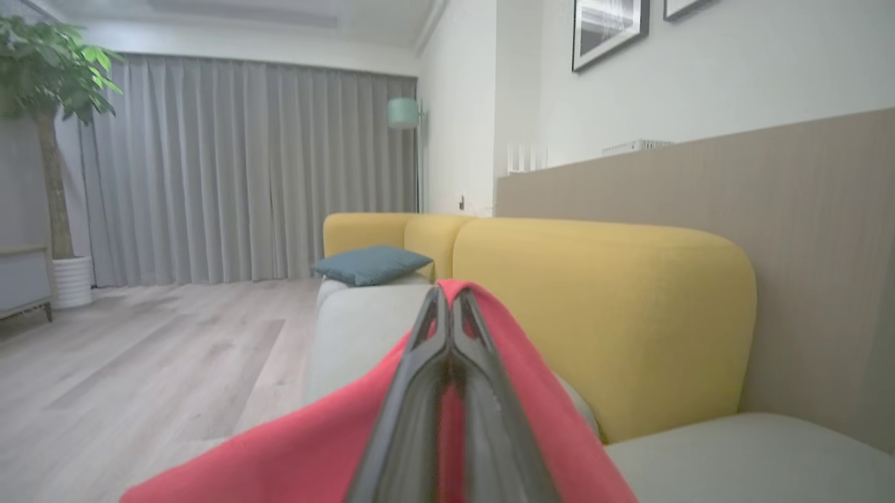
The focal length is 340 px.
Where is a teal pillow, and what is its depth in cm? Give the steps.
Pixel: (371, 266)
Opposite edges: (325, 275), (423, 256)
Size in the image = √((423 - 325)² + (275 - 256)²) = 100 px
True size ≈ 50.5 cm
Distance = focal length · true size / size in the image = 340 · 50.5 / 100 = 171.7 cm
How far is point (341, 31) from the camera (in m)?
3.065
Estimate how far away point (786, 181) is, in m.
0.641
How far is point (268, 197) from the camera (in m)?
3.246
